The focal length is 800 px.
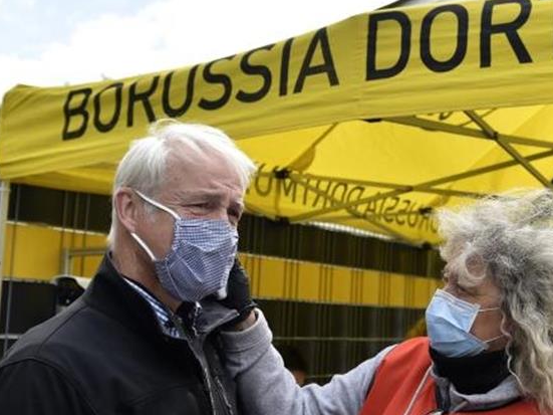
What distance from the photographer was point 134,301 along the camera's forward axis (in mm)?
1638

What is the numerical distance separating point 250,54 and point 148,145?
4.41 ft

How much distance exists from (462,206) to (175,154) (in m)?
0.72

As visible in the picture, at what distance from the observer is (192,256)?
1731 mm

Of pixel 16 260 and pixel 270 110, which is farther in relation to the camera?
pixel 16 260

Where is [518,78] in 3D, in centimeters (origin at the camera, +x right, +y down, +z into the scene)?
(76, -41, 250)

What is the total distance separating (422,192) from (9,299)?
10.5ft

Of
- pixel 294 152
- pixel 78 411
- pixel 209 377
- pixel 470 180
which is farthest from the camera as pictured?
pixel 470 180

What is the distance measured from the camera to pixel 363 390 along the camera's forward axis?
6.84 feet

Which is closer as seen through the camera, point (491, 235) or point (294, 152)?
point (491, 235)

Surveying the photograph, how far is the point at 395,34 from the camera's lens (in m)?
2.75

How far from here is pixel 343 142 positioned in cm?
556

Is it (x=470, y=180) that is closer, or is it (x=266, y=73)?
(x=266, y=73)

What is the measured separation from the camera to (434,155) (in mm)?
5926

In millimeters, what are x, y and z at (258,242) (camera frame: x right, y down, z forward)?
(-122, 246, 5633)

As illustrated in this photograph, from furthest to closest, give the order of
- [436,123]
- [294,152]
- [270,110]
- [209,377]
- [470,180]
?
[470,180]
[294,152]
[436,123]
[270,110]
[209,377]

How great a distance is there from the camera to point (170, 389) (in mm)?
1591

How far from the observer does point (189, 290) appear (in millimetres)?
1734

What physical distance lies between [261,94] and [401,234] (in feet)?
12.9

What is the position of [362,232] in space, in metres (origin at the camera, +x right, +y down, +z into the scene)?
(0.77, 0.22, 7.10)

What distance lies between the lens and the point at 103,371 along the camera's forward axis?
1.51m

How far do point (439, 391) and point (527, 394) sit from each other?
0.23 metres

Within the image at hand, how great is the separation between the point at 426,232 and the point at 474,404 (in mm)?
5386
